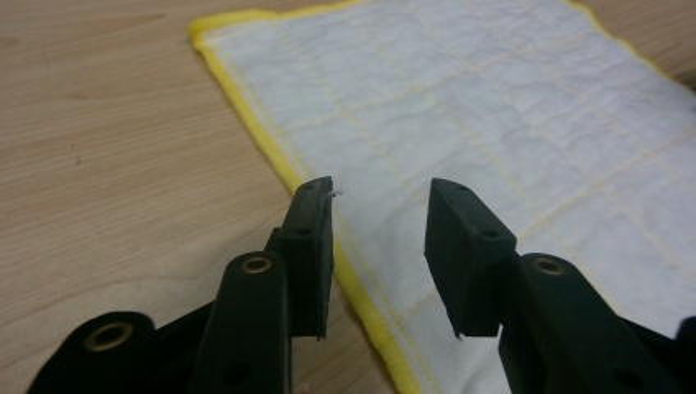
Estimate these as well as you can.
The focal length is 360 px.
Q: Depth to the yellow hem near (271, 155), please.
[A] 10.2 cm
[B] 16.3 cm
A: B
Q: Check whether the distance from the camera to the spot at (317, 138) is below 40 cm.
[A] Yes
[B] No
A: A
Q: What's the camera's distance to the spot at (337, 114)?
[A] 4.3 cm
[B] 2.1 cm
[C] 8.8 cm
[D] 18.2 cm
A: D
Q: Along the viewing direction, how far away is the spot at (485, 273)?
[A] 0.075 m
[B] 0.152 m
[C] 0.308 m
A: A
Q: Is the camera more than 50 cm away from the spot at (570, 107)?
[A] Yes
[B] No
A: B
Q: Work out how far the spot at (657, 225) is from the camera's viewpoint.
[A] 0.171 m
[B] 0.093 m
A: A
